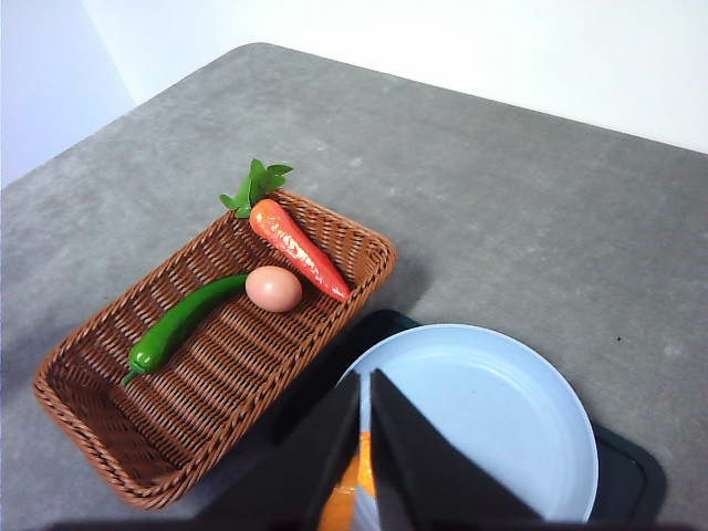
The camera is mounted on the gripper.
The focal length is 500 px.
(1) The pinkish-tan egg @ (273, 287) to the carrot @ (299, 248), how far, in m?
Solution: 0.052 meters
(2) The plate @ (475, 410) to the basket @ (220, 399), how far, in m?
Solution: 0.218 meters
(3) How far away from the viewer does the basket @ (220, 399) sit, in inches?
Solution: 17.3 inches
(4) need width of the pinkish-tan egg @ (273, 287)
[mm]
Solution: 53 millimeters
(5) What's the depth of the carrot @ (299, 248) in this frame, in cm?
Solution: 49.6 centimeters
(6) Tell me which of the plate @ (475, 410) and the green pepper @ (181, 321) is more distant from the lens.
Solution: The green pepper
